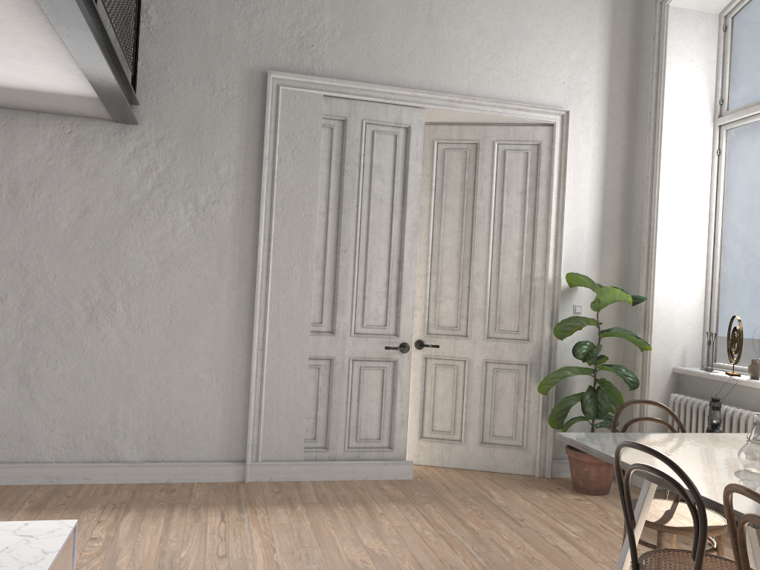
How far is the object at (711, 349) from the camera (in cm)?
484.0
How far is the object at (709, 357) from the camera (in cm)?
496.7
